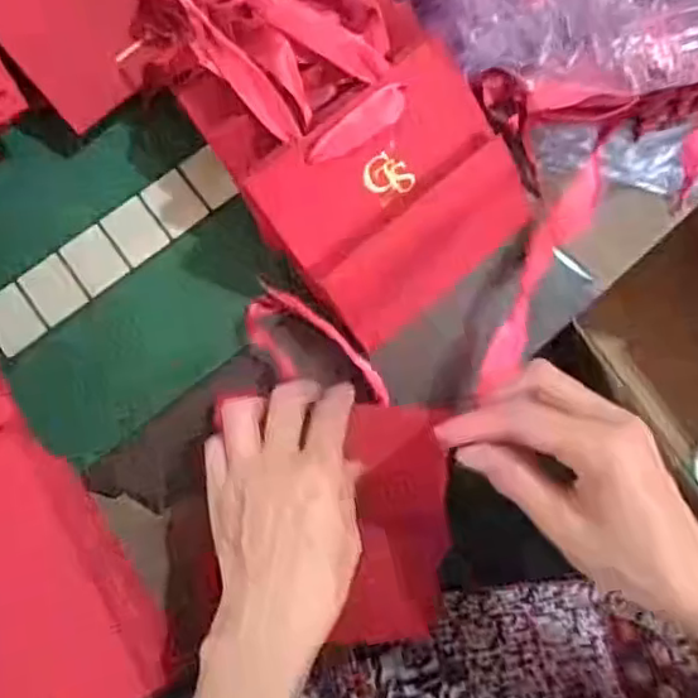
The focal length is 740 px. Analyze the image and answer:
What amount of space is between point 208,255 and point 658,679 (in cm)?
39.2

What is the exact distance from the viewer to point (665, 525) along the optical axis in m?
0.350

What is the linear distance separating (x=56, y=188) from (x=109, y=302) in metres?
0.084

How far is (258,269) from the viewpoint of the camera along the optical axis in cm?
46.5

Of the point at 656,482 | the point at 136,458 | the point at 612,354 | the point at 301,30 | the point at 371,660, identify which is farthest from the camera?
the point at 612,354

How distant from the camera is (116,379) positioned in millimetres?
458

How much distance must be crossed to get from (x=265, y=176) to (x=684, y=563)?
0.278m

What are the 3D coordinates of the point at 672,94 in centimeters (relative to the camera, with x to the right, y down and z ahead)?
(21.0, -17.0, 47.6)

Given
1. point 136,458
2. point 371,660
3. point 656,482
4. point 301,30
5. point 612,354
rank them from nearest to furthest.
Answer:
point 656,482
point 301,30
point 136,458
point 371,660
point 612,354

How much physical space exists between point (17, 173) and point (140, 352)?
13.9cm

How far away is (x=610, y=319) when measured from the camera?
4.043 feet

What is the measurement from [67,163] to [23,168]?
0.088 ft

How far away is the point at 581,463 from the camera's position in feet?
1.147

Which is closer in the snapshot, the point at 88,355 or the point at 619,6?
the point at 619,6

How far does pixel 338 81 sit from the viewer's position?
0.399m

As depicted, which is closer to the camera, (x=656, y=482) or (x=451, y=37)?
(x=656, y=482)

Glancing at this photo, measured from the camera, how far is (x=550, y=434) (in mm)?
359

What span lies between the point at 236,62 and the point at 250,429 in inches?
7.72

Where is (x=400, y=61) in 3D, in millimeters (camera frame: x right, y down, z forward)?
(28, -162, 396)

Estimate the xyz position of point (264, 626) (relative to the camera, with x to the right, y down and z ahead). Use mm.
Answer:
(-41, 125, 363)

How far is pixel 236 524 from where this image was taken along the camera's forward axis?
0.381 metres

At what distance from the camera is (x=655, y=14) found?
0.382 m

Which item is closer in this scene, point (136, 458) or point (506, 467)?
point (506, 467)
